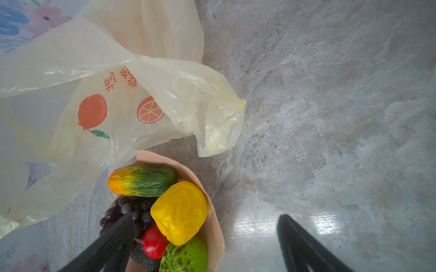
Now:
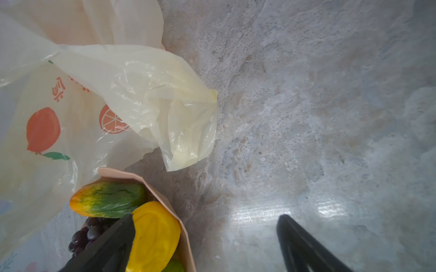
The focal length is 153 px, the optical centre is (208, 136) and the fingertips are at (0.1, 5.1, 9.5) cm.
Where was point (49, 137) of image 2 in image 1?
[97, 117]
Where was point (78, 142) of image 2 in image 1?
[119, 126]
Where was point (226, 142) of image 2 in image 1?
[247, 137]
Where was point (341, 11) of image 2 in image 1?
[340, 45]
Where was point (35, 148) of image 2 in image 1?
[84, 124]
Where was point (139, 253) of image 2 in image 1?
[182, 214]
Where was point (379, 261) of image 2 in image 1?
[368, 233]
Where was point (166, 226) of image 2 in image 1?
[199, 199]
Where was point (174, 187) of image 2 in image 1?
[197, 175]
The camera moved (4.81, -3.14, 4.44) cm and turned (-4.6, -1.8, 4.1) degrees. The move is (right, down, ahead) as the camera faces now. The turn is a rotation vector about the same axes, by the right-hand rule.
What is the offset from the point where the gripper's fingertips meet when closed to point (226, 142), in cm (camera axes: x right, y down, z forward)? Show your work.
Same point in image 1: (247, 137)
Lens distortion: small
Corrected for the turn = (247, 137) rotated by (4.6, 1.8, -4.1) degrees = (252, 122)
Disparity in x = 252 - 226 = 26 px
Pixels from centre = 252 - 208 = 44 px
Depth = (focal length · move right - pixels from centre · move ahead) / disparity = (153 · 4.81 - 44 · 4.44) / 26 = (735.93 - 195.36) / 26 = 540.57 / 26 = 20.8 cm
Right of the camera = (x - centre x) · depth / focal length = (226 - 208) · 20.8 / 153 = 2.4 cm
Down from the camera = (y - centre y) · depth / focal length = (142 - 136) · 20.8 / 153 = 0.8 cm
From the fingertips = (right, down, depth) - fingertips = (2.4, 0.8, 20.8) - (0.1, 5.1, 9.5) = (2.3, -4.3, 11.3) cm
Would the fingertips close on that exact spot? no
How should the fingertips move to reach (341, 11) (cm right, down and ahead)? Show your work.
Same point in image 1: (340, 45)
Lens distortion: small
Corrected for the turn = (340, 45) rotated by (4.6, 1.8, -4.1) degrees = (349, 14)
Disparity in x = 349 - 341 = 8 px, too small to triangulate
Depth by eye ≈ 14.5 cm
Right of the camera ≈ 12.7 cm
Down from the camera ≈ -11.0 cm
From the fingertips = (right, down, depth) - fingertips = (12.7, -11.0, 14.5) - (0.1, 5.1, 9.5) = (12.6, -16.1, 5.0) cm
Would the fingertips close on that exact spot? no
